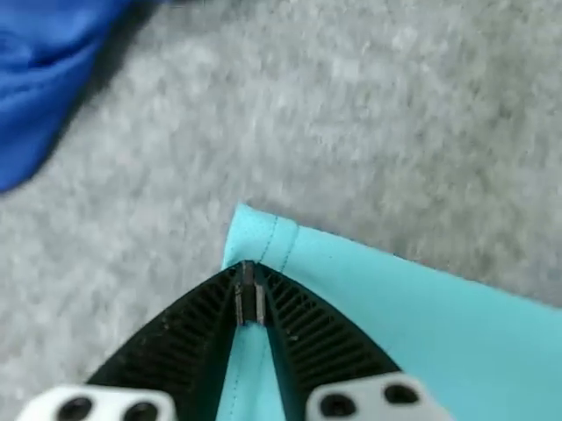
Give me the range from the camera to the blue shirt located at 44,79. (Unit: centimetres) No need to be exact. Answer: About 10 centimetres
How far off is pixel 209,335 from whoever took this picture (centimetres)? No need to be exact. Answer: About 9 centimetres
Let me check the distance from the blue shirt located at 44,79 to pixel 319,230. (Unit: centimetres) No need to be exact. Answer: About 8 centimetres
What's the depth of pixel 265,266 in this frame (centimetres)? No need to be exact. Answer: About 12 centimetres
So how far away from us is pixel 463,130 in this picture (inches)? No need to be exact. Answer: About 5 inches
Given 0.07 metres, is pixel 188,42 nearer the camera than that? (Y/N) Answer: N
